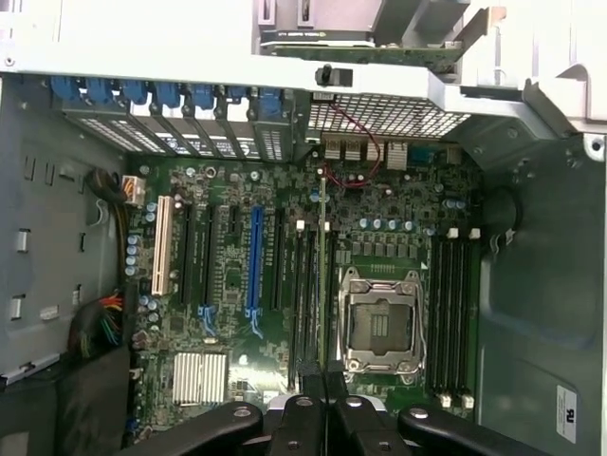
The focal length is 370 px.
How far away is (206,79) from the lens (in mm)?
193

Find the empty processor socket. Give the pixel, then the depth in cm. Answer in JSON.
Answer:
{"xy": [381, 328], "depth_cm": 33.7}

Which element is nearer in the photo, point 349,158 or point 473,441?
point 473,441

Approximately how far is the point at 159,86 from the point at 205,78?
0.04 meters

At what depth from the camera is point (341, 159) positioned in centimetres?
34.3

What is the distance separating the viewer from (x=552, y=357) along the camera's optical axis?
248 mm

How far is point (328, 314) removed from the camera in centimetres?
33.7

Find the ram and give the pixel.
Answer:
(323, 275)

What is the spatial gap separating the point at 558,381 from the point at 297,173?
25.1 cm

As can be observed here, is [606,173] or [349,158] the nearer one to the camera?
[606,173]

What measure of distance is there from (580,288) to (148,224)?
1.080ft

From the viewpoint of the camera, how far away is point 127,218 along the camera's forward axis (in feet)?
1.08

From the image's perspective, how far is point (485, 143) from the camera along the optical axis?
0.27 m

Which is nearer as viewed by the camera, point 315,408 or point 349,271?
point 315,408

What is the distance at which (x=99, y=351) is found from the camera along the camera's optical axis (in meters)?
0.28

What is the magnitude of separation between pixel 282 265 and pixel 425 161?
6.43 inches

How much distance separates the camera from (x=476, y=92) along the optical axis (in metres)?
0.22

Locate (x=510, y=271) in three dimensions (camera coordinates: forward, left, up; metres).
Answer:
(0.304, -0.171, -0.032)

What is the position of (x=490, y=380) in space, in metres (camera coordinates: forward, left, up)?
(0.320, -0.163, -0.128)
